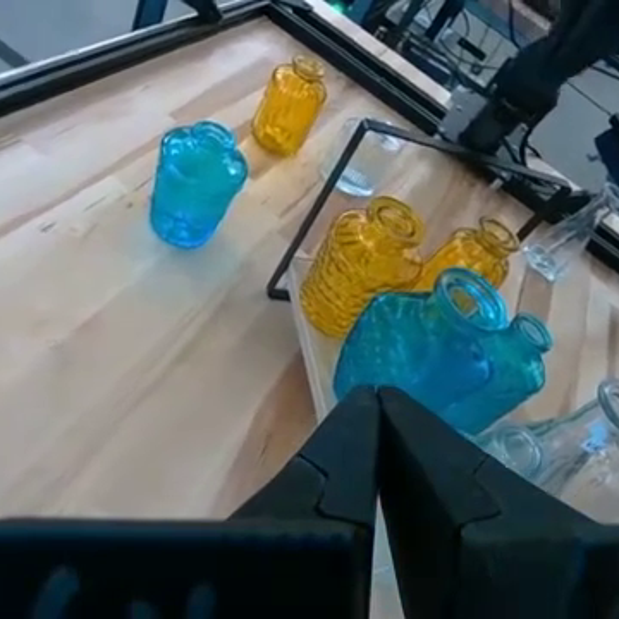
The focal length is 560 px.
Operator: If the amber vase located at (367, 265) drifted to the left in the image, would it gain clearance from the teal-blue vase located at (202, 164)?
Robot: no
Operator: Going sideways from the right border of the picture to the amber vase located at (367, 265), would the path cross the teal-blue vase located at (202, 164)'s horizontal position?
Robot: no
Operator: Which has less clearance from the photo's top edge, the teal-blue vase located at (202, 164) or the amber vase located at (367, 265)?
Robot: the teal-blue vase
